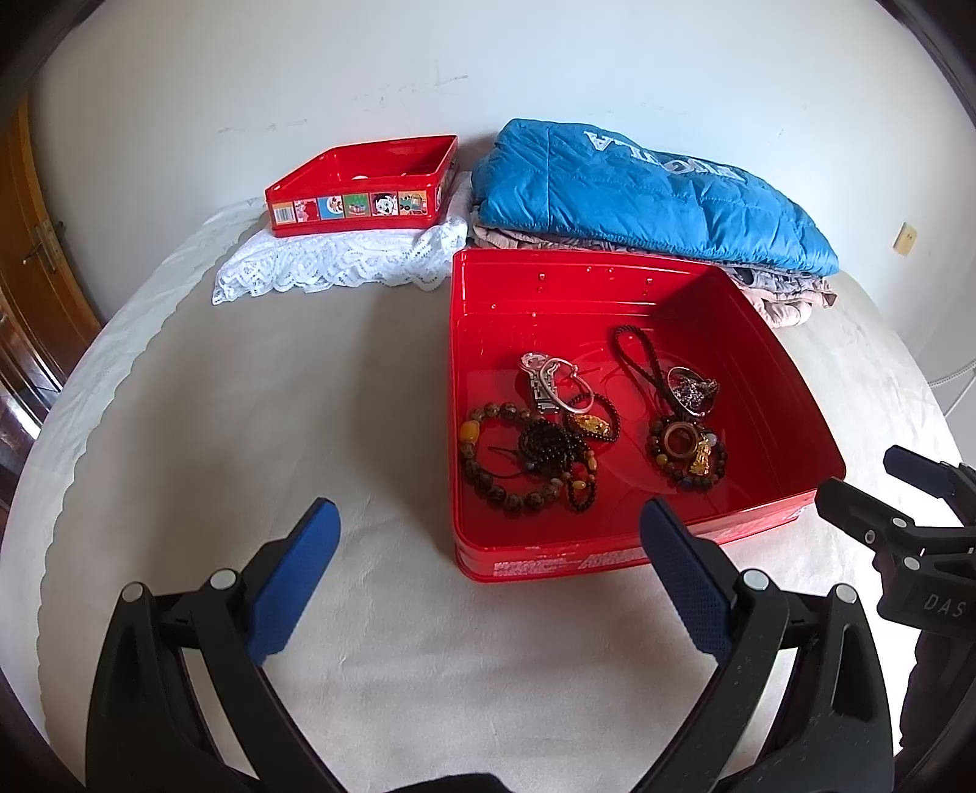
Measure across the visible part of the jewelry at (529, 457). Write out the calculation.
Real span ~ 6.4 cm
Edge pixels: (502, 508), (550, 421)
Span in the image = sqrt((550 - 502)**2 + (508 - 421)**2) = 99 px
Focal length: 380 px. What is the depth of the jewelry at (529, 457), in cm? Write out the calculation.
Distance = focal length * real span / span in the image = 380 * 6.4 / 99 = 24.6 cm
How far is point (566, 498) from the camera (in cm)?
22.2
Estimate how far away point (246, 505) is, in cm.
20.7
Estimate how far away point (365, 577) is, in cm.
18.7
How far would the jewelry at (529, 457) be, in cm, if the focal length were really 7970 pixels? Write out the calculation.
Distance = focal length * real span / span in the image = 7970 * 6.4 / 99 = 515.2 cm
